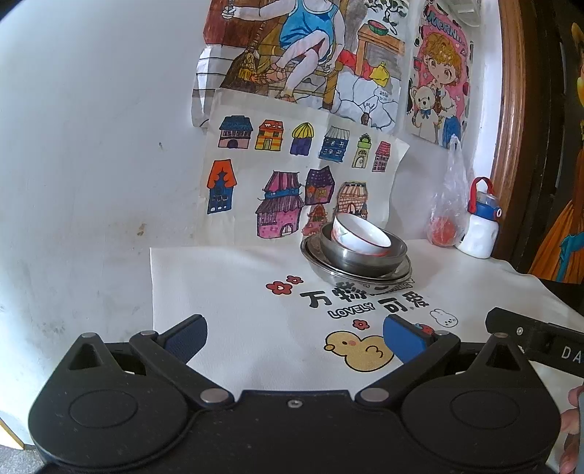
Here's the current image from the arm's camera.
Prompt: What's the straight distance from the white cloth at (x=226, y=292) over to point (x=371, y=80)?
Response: Roughly 422 mm.

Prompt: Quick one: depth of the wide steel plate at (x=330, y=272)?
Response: Roughly 323 mm.

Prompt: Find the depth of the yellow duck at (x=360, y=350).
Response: Roughly 242 mm.

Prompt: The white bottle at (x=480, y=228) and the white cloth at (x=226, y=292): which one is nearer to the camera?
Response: The white cloth.

